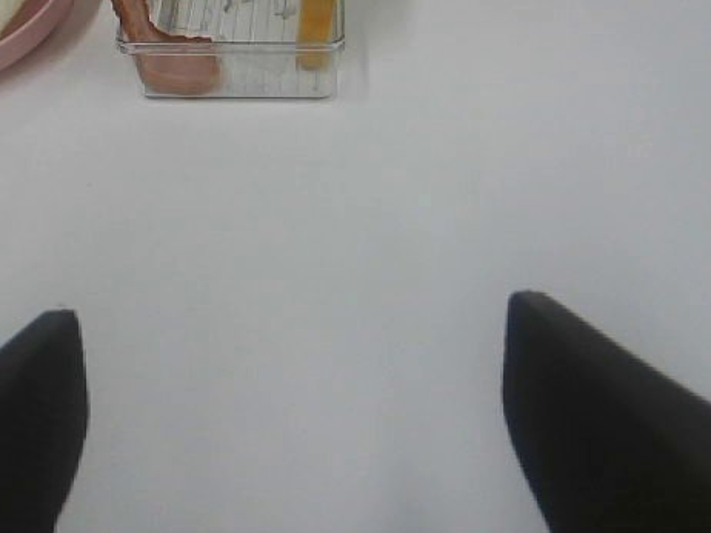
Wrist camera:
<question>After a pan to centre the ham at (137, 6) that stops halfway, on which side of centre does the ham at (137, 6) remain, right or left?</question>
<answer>left</answer>
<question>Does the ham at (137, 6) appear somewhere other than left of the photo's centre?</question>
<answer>no</answer>
